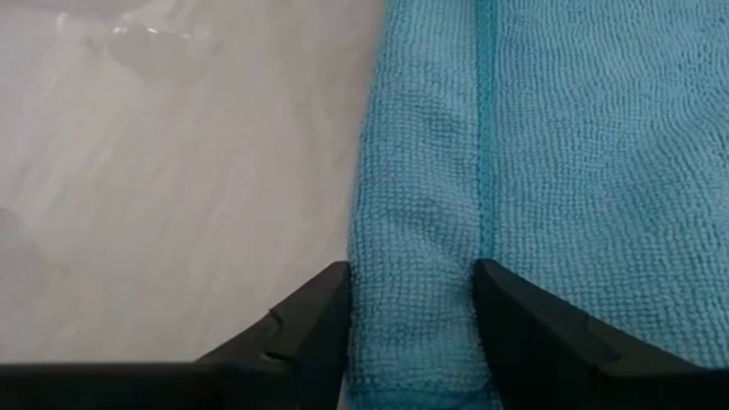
Query: Give the depth of the point at (492, 333) relative to the camera.
Options: 0.195 metres | 0.411 metres | 0.868 metres | 0.092 metres
Result: 0.092 metres
Query: distance from camera to the point at (263, 248)?
Options: 0.255 metres | 0.057 metres | 0.539 metres | 0.120 metres
Result: 0.120 metres
Query: What's the depth of the point at (42, 251) in this frame?
Options: 0.123 metres | 0.187 metres
Result: 0.123 metres
